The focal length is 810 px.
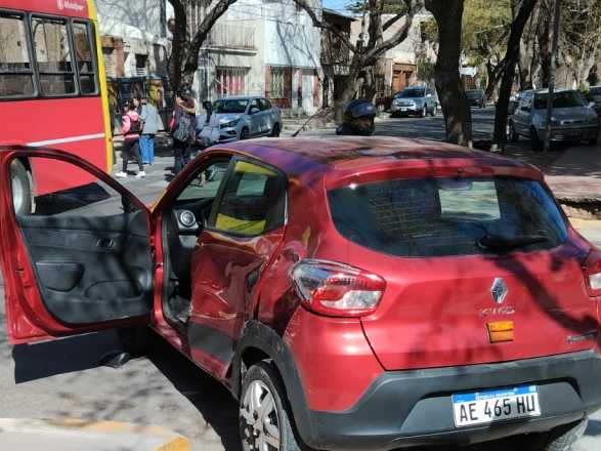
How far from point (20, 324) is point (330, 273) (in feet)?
6.81

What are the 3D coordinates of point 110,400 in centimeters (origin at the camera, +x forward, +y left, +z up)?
(477, 114, -105)

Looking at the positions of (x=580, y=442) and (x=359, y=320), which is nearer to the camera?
(x=359, y=320)

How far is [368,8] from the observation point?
116ft

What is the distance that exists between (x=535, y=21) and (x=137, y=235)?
41.9 metres

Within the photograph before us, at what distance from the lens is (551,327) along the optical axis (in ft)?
11.4

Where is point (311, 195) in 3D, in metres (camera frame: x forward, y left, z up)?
(3.55, -0.05, 0.13)

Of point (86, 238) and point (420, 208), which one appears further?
point (86, 238)

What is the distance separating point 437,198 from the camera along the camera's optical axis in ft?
11.9

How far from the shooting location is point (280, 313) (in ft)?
11.3

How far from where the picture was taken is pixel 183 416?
4549 mm

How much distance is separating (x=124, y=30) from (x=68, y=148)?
20.1 m

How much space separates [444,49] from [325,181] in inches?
540

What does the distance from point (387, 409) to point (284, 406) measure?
1.57ft

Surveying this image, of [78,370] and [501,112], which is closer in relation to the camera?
[78,370]

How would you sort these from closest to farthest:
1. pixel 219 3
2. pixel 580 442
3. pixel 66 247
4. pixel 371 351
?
1. pixel 371 351
2. pixel 580 442
3. pixel 66 247
4. pixel 219 3

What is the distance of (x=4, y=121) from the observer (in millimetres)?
9841

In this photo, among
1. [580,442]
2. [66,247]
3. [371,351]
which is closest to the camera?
[371,351]

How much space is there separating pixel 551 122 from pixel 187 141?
11.5 m

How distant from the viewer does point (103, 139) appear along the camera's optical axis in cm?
1225

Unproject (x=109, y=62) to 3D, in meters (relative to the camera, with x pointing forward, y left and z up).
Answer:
(28.64, 6.89, 5.89)

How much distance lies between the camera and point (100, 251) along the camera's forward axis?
5.15 m

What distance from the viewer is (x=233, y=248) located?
4018 millimetres
